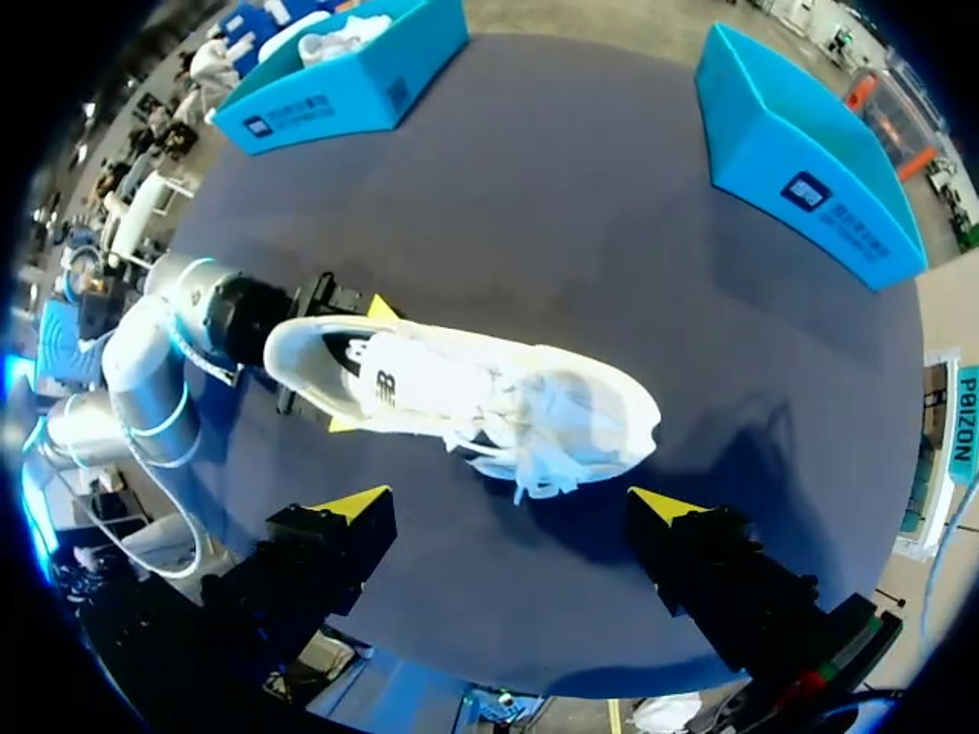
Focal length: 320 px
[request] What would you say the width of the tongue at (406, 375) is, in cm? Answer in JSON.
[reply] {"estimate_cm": 4}
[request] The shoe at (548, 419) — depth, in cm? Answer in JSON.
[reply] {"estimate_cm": 19}
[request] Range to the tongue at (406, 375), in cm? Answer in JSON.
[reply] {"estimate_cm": 18}
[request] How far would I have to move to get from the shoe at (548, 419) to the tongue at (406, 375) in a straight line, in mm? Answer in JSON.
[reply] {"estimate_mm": 88}
